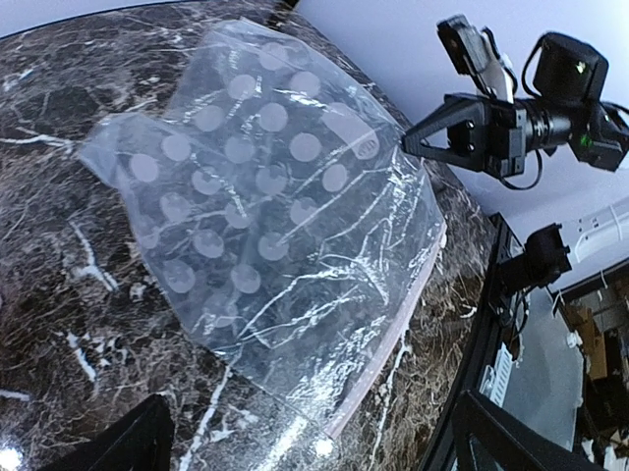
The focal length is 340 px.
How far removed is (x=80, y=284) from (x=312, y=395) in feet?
0.714

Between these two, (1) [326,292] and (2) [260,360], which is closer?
(2) [260,360]

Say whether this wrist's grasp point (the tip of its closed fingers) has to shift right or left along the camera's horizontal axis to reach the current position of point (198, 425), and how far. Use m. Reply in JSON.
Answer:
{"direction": "left", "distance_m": 0.085}

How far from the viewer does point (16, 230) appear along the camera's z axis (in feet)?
0.663

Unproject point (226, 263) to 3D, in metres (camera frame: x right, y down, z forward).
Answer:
(-0.069, 0.023, 0.287)

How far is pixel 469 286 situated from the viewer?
1.630 ft

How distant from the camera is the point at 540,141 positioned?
27.2cm

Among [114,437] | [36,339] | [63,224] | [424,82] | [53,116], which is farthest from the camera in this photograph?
[424,82]

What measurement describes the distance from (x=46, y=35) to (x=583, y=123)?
2.074ft

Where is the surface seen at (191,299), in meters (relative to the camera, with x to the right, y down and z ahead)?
(-0.094, 0.052, 0.264)

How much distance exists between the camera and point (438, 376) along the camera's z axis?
373 mm

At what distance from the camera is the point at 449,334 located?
418 mm

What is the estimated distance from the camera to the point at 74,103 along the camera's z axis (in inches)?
10.79

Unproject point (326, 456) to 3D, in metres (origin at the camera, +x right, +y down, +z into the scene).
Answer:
(0.019, 0.197, 0.258)

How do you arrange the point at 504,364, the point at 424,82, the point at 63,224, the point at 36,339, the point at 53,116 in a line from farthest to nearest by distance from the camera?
the point at 424,82
the point at 504,364
the point at 53,116
the point at 63,224
the point at 36,339

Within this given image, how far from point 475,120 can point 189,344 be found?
306 millimetres

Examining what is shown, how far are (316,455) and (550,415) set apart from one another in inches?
22.30

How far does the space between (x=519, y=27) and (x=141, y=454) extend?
78.5 cm

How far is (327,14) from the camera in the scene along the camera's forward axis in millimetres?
683

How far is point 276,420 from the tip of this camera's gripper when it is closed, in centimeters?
19.2

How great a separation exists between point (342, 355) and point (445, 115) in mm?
244

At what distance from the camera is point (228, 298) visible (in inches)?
11.02

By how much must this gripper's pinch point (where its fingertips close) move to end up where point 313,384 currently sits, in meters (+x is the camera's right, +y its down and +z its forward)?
(0.004, 0.079, 0.194)

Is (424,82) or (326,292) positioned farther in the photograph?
(424,82)

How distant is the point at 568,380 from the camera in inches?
23.44

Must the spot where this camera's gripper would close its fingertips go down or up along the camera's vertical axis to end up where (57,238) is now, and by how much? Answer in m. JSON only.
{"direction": "up", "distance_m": 0.052}

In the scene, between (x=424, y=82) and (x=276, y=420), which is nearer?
(x=276, y=420)
